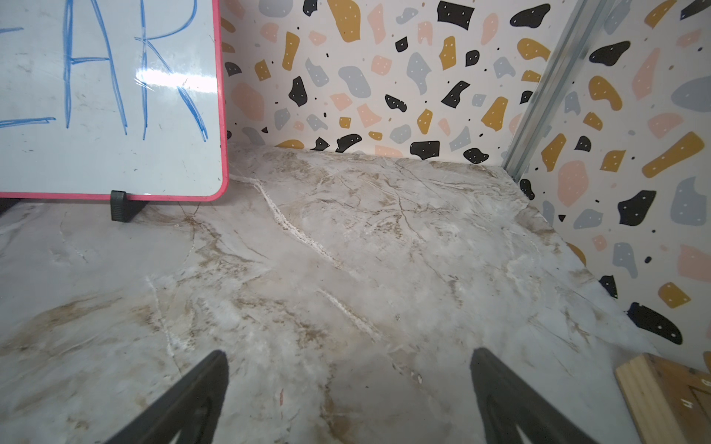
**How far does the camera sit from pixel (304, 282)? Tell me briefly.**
Estimated at 238 mm.

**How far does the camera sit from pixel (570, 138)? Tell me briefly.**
Estimated at 377 mm.

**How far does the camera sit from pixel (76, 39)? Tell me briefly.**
Estimated at 251 mm.

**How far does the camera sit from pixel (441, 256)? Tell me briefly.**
Estimated at 276 mm.

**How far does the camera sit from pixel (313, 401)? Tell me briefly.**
Estimated at 168 mm.

